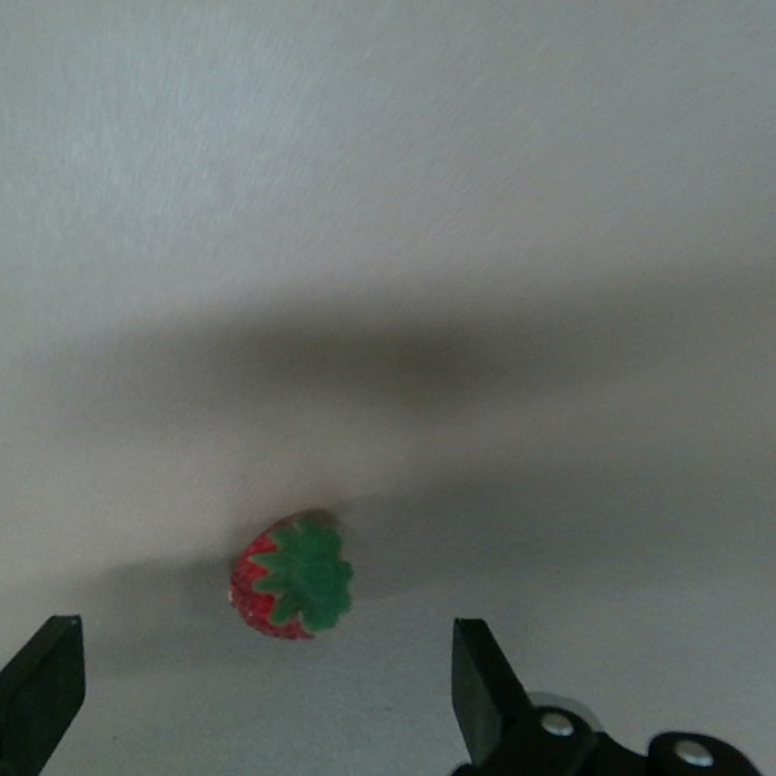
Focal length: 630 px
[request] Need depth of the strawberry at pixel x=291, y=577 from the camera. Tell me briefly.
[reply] 170mm.
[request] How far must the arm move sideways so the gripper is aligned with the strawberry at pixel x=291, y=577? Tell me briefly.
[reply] Something like 6mm right.
